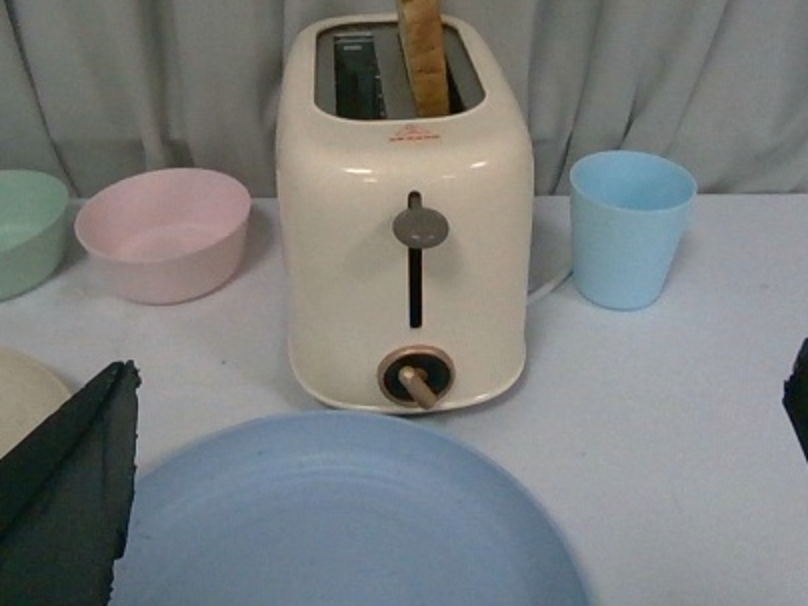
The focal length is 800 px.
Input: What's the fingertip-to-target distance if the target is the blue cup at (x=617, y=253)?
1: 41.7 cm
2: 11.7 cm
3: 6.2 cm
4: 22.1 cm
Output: 1
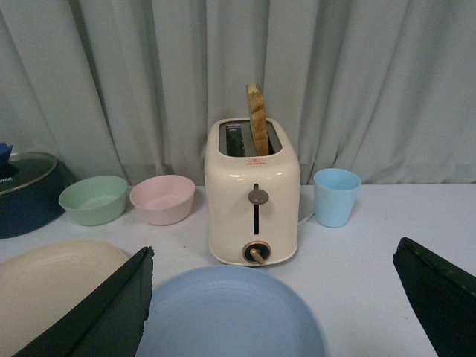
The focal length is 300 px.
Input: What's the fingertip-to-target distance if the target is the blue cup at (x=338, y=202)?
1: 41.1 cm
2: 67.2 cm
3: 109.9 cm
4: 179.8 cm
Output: 1
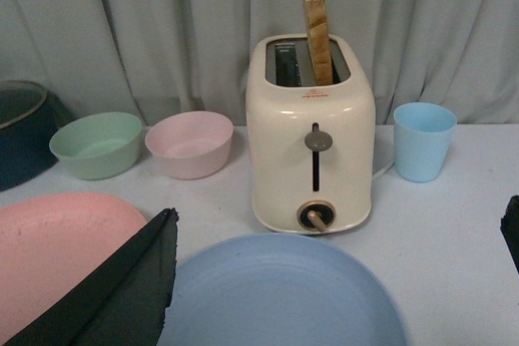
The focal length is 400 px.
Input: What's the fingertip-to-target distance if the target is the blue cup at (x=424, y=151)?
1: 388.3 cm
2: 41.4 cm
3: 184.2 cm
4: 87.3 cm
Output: 2
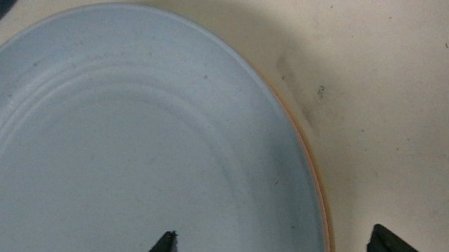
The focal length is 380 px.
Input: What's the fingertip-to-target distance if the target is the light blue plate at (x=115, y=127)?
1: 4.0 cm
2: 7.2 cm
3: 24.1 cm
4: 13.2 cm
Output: 4
